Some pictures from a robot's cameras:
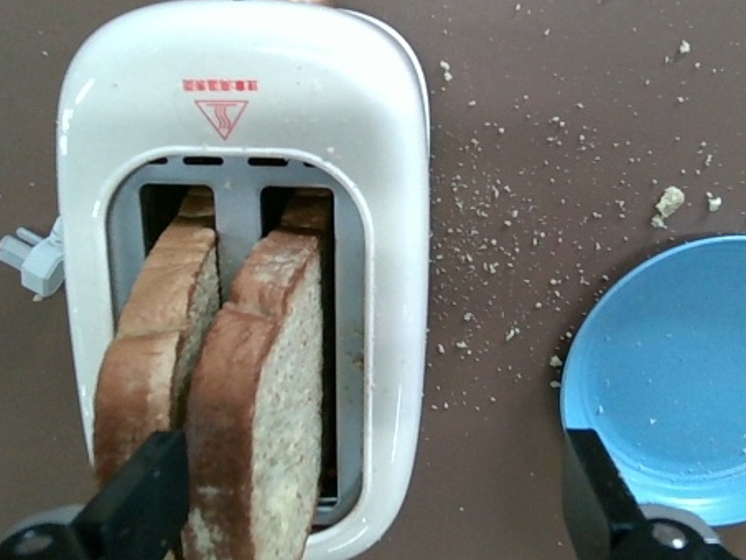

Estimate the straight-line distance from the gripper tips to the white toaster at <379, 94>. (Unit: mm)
Straight-line range from the fingertips to the white toaster at <379, 94>: 108 millimeters.
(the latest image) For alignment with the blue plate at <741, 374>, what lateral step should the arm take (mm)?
Compared with the fingertips, the blue plate at <741, 374> sits off to the side by 219 millimeters to the right.
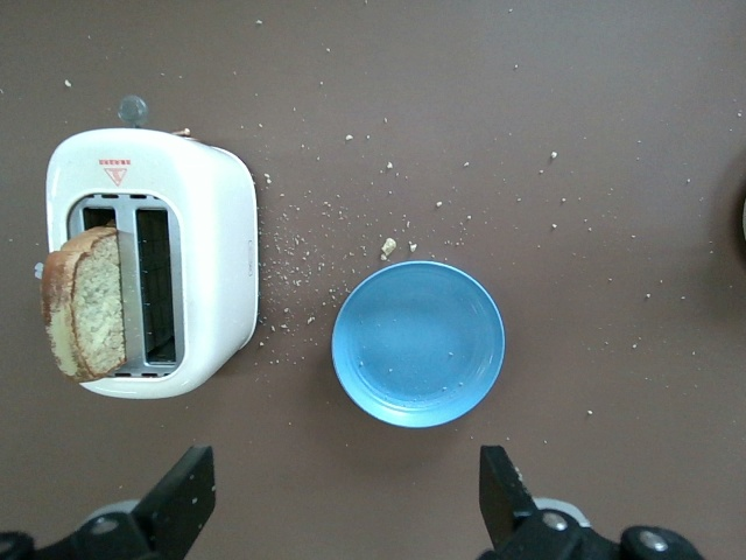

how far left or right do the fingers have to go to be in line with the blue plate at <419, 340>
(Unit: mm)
The lateral move that lines the hand up with the blue plate at <419, 340> is 60 millimeters to the right.
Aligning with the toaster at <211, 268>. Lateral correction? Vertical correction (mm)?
Depth aside, aligning with the toaster at <211, 268> needs a move of 127 millimeters to the left and 57 millimeters up.
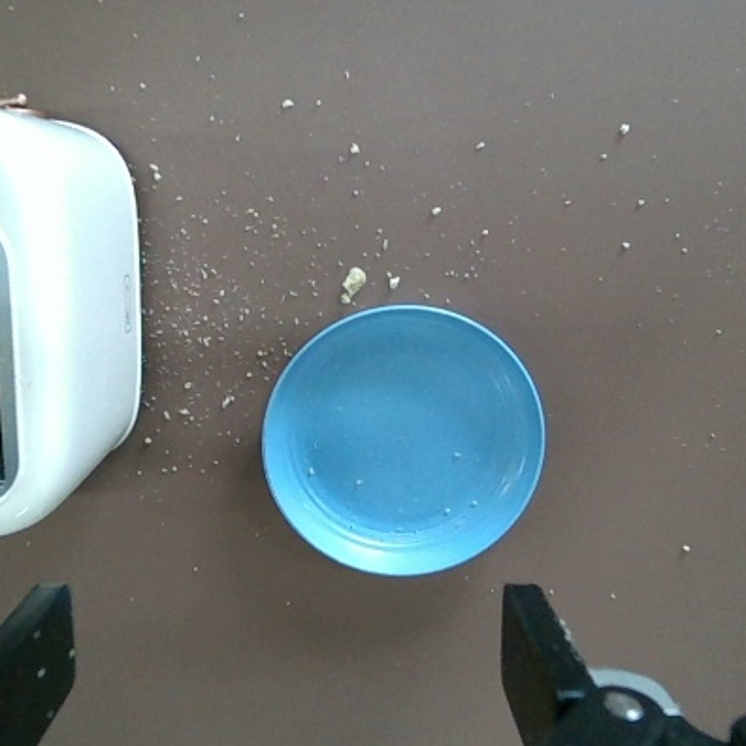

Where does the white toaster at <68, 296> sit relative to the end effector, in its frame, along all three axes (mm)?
Using the gripper's own axes, the move from the fingertips to the white toaster at <68, 296> is 127 millimeters to the left, 58 millimeters up and 215 millimeters forward.
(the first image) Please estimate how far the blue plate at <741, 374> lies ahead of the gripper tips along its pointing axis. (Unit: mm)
The along-axis distance from the fingertips to the blue plate at <741, 374> works out to 240 millimeters.
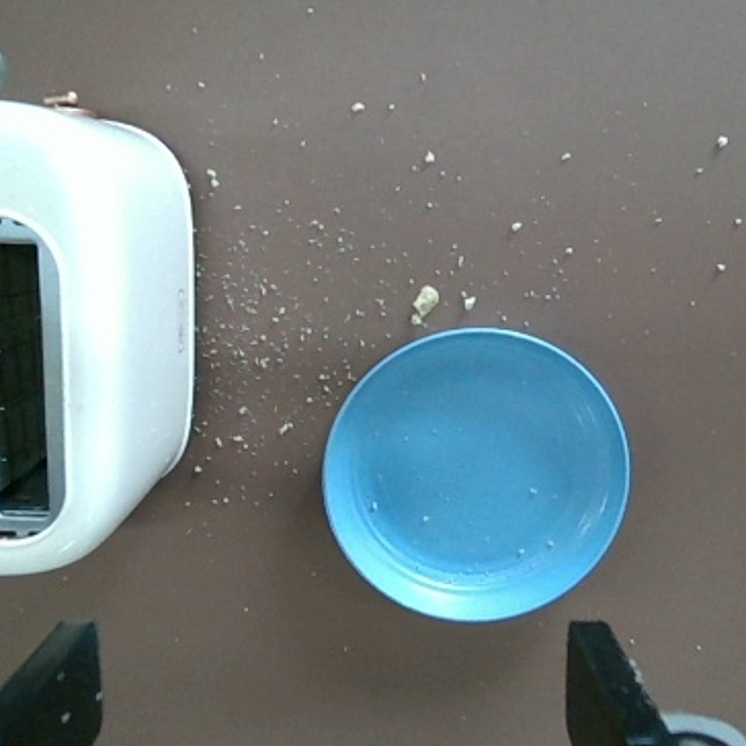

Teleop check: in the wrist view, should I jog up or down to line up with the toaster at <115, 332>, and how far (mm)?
To line the gripper up with the toaster at <115, 332> in its own frame, it must move 47 millimeters up.
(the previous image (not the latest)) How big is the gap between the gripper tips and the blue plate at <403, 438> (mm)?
The blue plate at <403, 438> is located 373 millimeters from the end effector's fingertips.
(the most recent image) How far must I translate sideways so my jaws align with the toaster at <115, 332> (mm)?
To line the gripper up with the toaster at <115, 332>, it needs to move 116 millimeters to the left.
